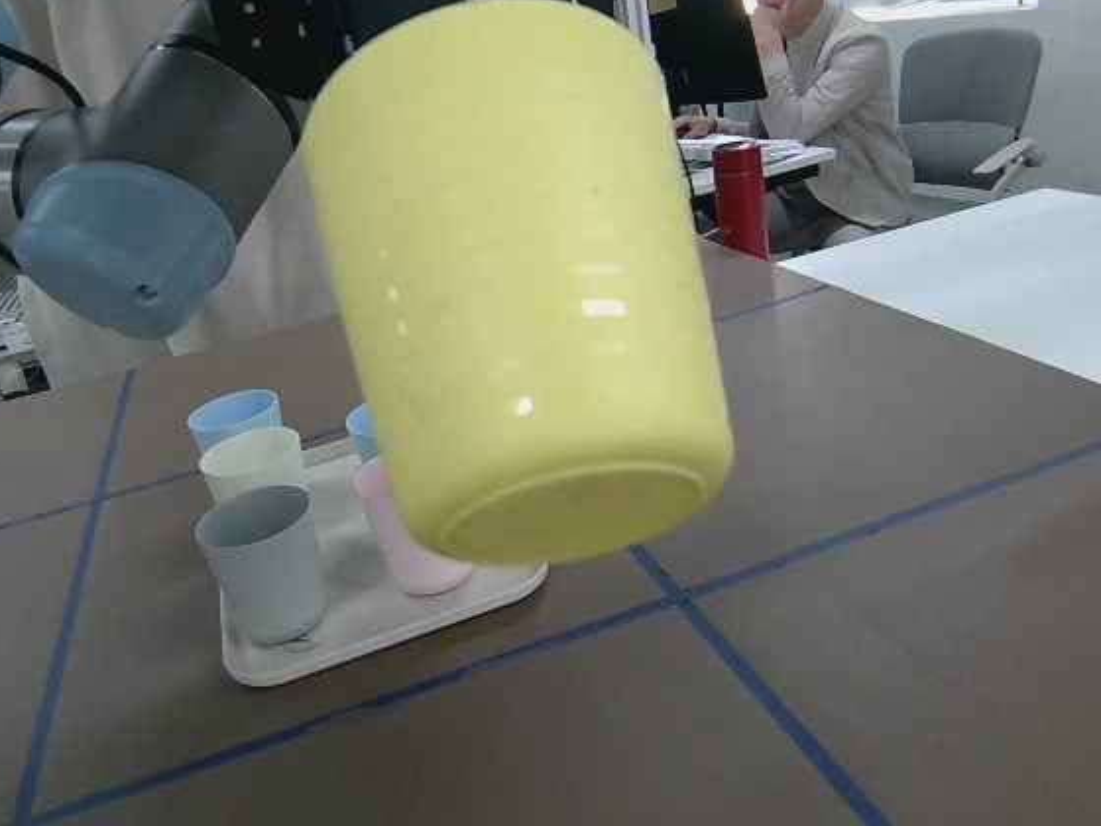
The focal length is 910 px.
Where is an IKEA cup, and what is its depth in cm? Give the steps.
Pixel: (492, 148)
Edge pixels: (459, 5), (577, 557)
Apparent span = sqrt((577 - 459)^2 + (557 - 5)^2) = 564 px
True span: about 11.1 cm
Distance = focal length * true span / apparent span = 910 * 11.1 / 564 = 17.9 cm
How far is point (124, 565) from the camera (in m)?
0.737
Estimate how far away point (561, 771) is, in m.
0.458
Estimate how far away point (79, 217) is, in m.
0.365
